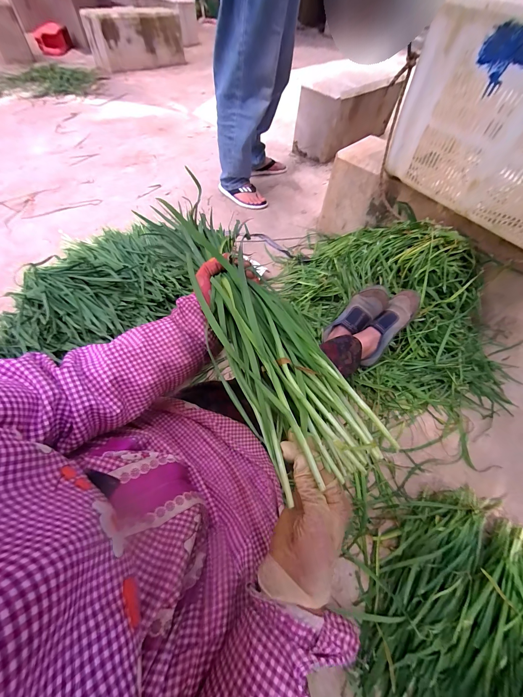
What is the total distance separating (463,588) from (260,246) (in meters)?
1.122

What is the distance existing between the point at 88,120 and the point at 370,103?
1.608 metres

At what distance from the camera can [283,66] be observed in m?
0.942

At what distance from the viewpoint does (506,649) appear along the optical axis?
45.8 cm

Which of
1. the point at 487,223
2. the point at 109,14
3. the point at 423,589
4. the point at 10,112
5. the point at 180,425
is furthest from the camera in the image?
the point at 109,14

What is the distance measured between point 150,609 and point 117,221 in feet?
4.285

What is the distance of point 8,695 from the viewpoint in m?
0.109

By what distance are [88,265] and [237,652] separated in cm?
82.5

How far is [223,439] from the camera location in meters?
0.433

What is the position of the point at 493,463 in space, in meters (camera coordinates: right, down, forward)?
(0.585, 0.290, 0.669)

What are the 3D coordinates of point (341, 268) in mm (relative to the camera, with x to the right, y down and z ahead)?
(262, -262, 870)

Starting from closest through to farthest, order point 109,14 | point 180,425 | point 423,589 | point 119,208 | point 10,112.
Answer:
point 180,425 < point 423,589 < point 119,208 < point 10,112 < point 109,14

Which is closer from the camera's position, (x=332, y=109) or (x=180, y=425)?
(x=180, y=425)

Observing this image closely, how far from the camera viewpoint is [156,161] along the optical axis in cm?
135.9

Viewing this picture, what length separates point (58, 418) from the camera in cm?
29.0

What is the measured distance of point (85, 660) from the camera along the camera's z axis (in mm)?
156

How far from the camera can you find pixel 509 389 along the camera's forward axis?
78.1cm

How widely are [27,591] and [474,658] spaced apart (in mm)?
704

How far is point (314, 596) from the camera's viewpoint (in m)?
0.222

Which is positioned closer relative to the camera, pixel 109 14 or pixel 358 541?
pixel 358 541

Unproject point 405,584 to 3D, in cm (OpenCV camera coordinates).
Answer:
(27.9, 45.7, 51.3)

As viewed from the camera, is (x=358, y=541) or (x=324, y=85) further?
(x=324, y=85)

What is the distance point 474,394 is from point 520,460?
0.595 feet
